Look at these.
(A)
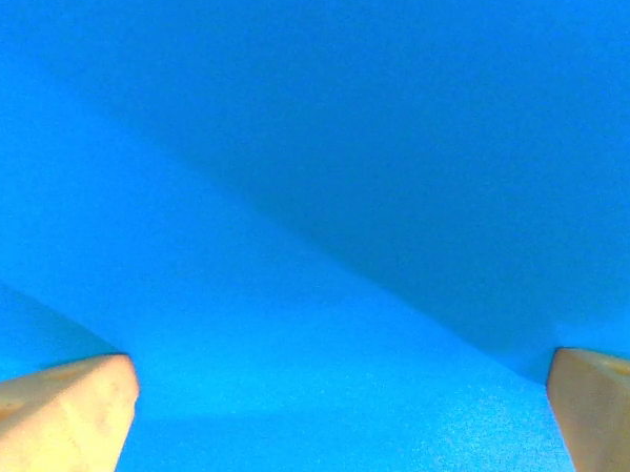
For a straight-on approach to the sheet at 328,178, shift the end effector 0.1 inches left and 1.8 inches up.
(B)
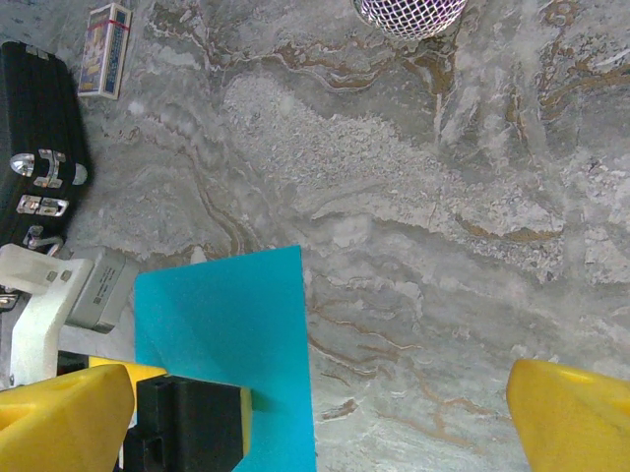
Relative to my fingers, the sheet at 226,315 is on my left.
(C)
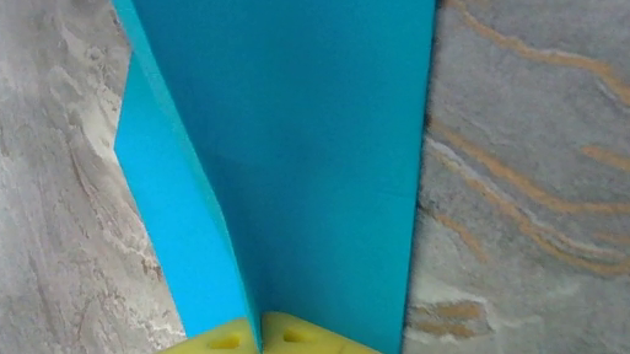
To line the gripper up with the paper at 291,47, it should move 0.2 inches right and 2.1 inches up.
